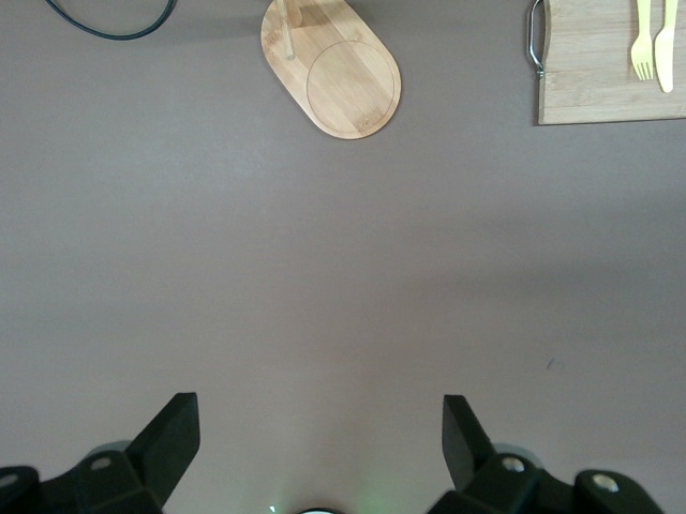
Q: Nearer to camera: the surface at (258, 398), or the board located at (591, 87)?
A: board located at (591, 87)
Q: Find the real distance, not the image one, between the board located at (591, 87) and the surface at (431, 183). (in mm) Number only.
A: 243
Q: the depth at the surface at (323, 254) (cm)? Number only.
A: 62.2
